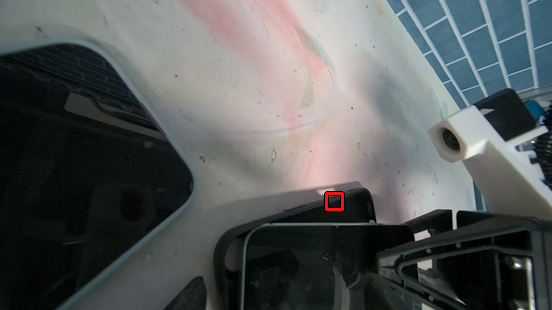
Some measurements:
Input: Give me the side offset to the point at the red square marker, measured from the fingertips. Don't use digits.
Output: Four centimetres right.
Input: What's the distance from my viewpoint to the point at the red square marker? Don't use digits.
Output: Sixteen centimetres.
